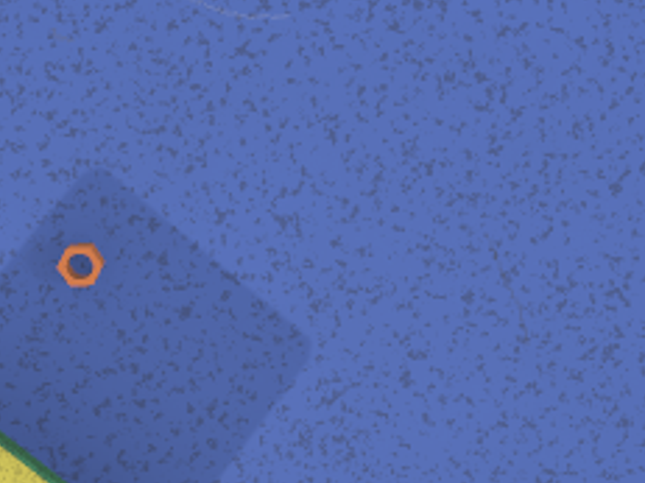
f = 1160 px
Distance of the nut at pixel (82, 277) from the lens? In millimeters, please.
Roughly 283 millimeters
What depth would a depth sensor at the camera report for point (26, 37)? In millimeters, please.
Roughly 274 millimeters
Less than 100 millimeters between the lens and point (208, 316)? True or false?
False
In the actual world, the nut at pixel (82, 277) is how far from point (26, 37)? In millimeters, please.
Roughly 59 millimeters
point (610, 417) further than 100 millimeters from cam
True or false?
True
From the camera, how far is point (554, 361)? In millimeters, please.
Roughly 294 millimeters
